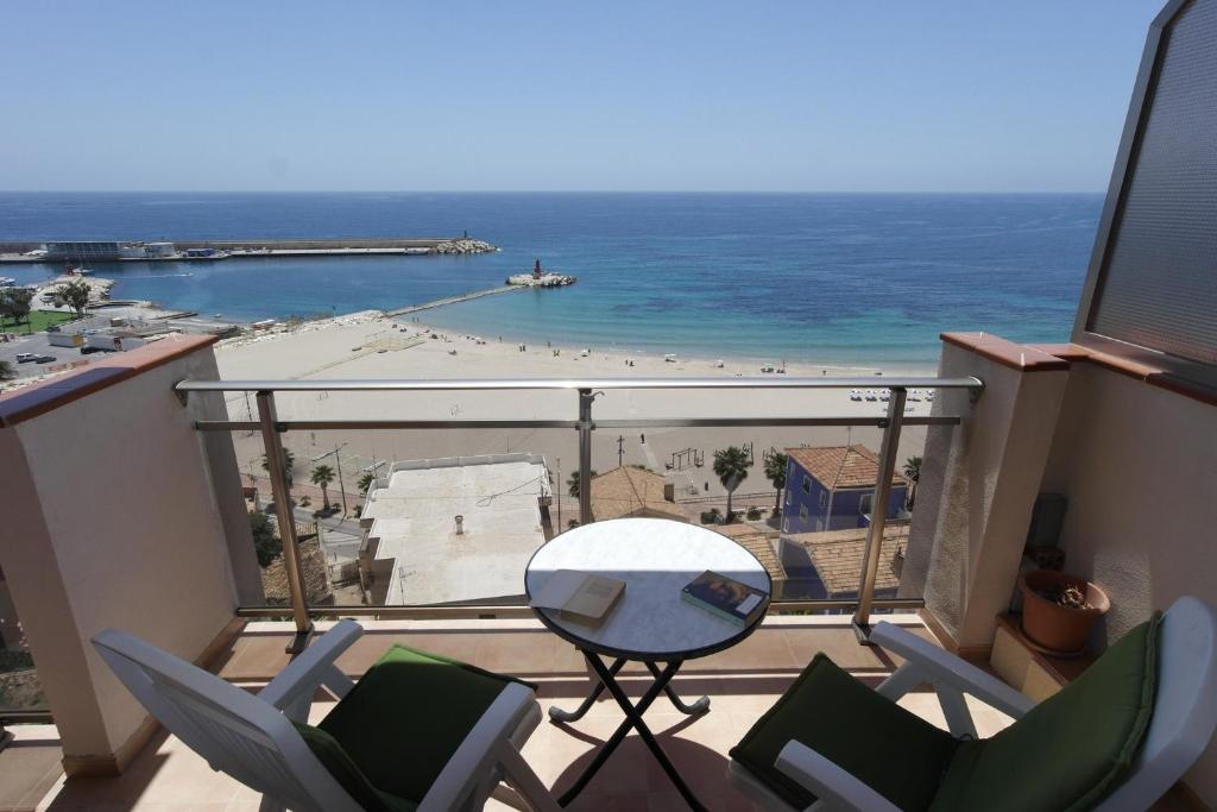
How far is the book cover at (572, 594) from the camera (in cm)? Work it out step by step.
Opposite edges: (542, 582), (615, 607)
Actual size ≈ 20.7 cm
Size in the image = √((615 - 542)² + (607 - 582)²) = 77 px
Focal length ≈ 590 px
Distance from the camera = focal length · actual size / size in the image = 590 · 20.7 / 77 = 158.6 cm
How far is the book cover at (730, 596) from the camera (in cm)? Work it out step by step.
Opposite edges: (688, 582), (763, 613)
Actual size ≈ 21.8 cm
Size in the image = √((763 - 688)² + (613 - 582)²) = 81 px
Distance from the camera = focal length · actual size / size in the image = 590 · 21.8 / 81 = 158.8 cm
